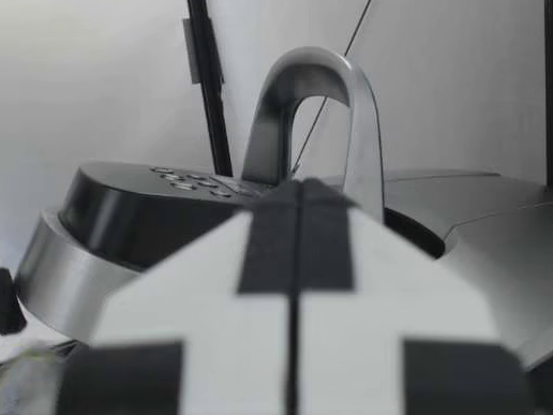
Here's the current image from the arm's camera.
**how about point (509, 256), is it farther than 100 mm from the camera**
yes

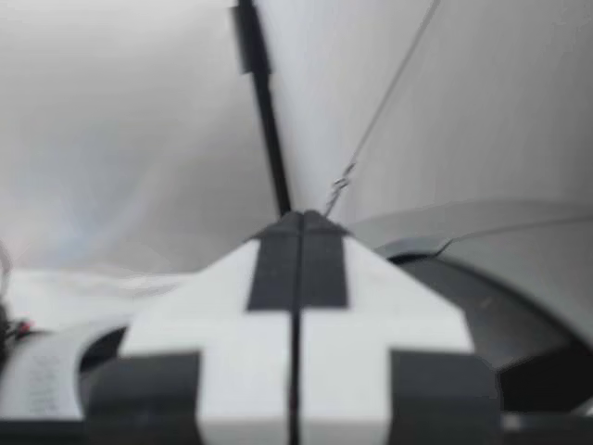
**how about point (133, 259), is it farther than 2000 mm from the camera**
no

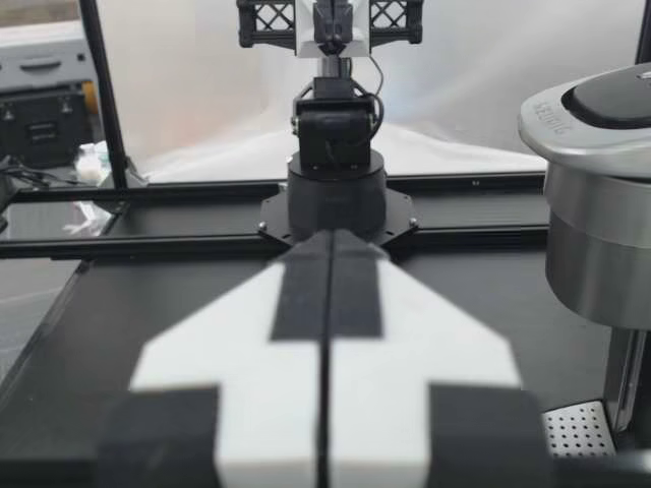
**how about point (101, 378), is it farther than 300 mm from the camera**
yes

